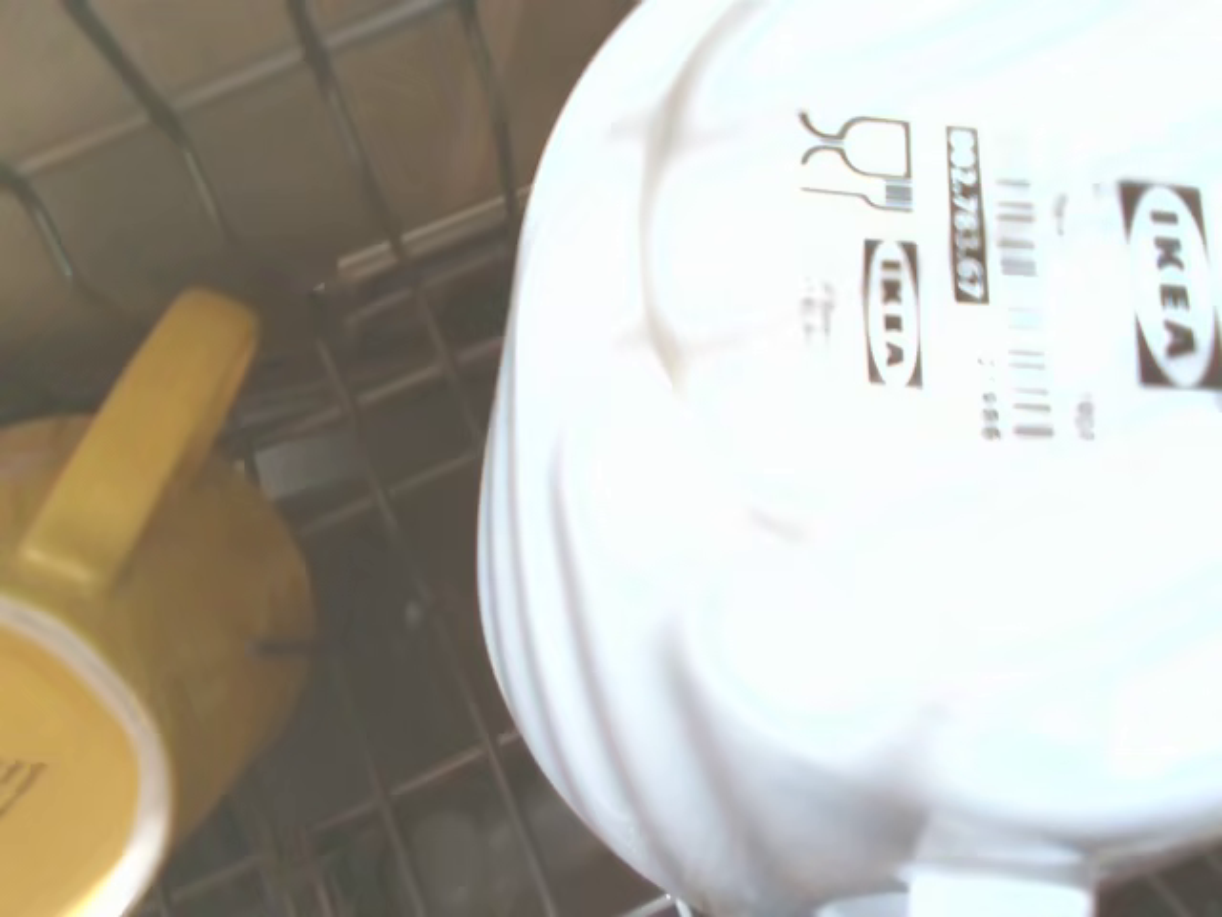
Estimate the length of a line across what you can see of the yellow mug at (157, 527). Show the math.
Real span: about 12.6 cm
Endpoints: (157, 323), (157, 874)
Span in the image = 874 - 323 = 551 px
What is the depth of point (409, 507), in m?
0.347
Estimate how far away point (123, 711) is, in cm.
22.0
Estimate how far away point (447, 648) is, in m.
0.341
